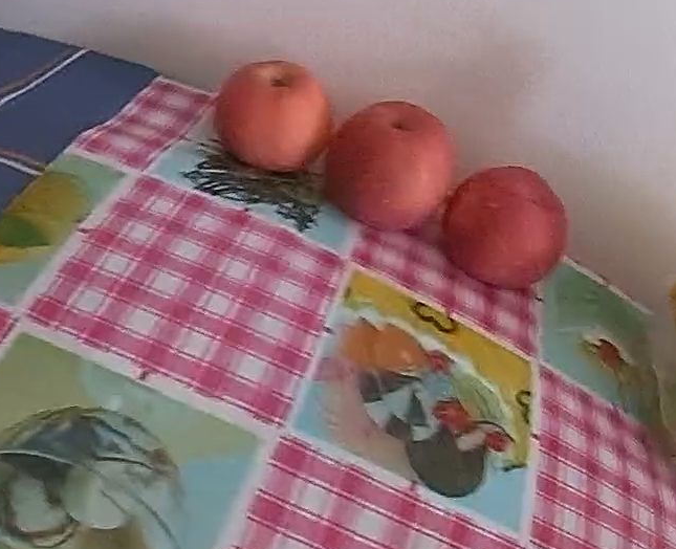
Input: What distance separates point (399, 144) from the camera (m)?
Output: 0.369 metres
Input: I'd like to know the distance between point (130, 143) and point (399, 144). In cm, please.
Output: 16.0 centimetres
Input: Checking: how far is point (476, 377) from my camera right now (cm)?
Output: 33.1 centimetres
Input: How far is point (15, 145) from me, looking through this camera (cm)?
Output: 35.1 centimetres
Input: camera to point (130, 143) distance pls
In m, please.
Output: 0.379 metres
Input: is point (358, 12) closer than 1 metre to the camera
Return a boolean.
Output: True
